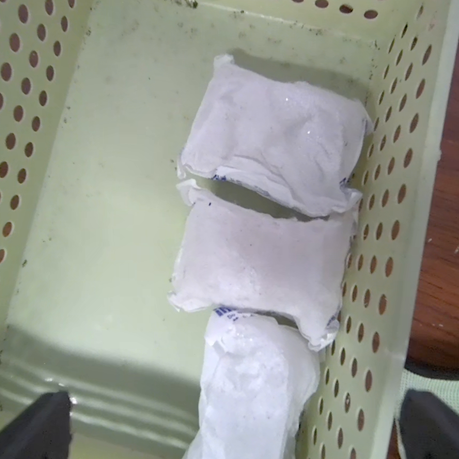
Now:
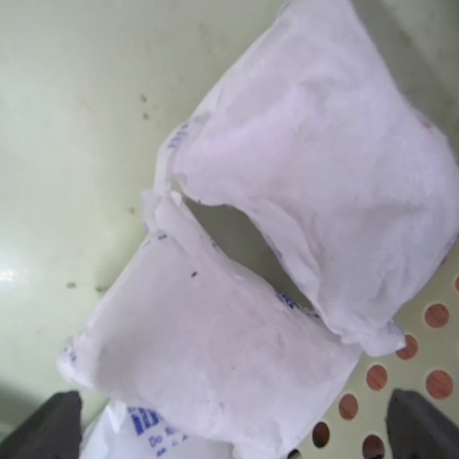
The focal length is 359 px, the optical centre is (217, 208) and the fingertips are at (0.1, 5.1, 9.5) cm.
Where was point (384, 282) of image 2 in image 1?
[317, 163]
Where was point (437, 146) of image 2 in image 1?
[299, 86]
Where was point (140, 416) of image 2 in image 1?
[220, 310]
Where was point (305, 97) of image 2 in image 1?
[222, 102]
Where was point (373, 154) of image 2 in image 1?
[266, 105]
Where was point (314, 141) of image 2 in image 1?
[238, 119]
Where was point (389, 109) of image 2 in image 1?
[262, 84]
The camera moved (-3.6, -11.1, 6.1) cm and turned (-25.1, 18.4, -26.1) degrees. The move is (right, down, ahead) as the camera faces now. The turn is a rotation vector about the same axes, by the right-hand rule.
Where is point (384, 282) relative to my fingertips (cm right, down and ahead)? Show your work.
In image 1: (317, 163)
Lens distortion: small
Corrected for the turn = (317, 163) rotated by (25.1, -18.4, 26.1) degrees = (255, 23)
Shift in y = 23 - 282 = -259 px
Pixels from centre = 23 - 208 = -185 px
Depth = (focal length * move down - pixels from centre * move ahead) / shift = (359 * (-11.1) - (-185) * 6.1) / (-259) = (-3984.9 - (-1128.5)) / (-259) = -2856.4 / (-259) = 11.0 cm
Right of the camera ~ 5.1 cm
Down from the camera ~ 2.1 cm
From the fingertips = (right, down, depth) - fingertips = (5.1, 2.1, 11.0) - (0.1, 5.1, 9.5) = (5.0, -3.0, 1.5) cm
Between the fingers? no
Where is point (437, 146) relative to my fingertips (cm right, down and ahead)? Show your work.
In image 1: (299, 86)
Lens distortion: small
Corrected for the turn = (299, 86) rotated by (25.1, -18.4, 26.1) degrees = (286, -79)
Shift in y = -79 - 146 = -225 px
Pixels from centre = -79 - 208 = -287 px
Depth = (focal length * move down - pixels from centre * move ahead) / shift = (359 * (-11.1) - (-287) * 6.1) / (-225) = (-3984.9 - (-1750.7)) / (-225) = -2234.2 / (-225) = 9.9 cm
Right of the camera = (x - centre x) * depth / focal length = (437 - 217) * 9.9 / 359 = 6.1 cm
Down from the camera = (y - centre y) * depth / focal length = (146 - 208) * 9.9 / 359 = -1.7 cm
From the fingertips = (right, down, depth) - fingertips = (6.1, -1.7, 9.9) - (0.1, 5.1, 9.5) = (6.0, -6.8, 0.4) cm
Between the fingers? no
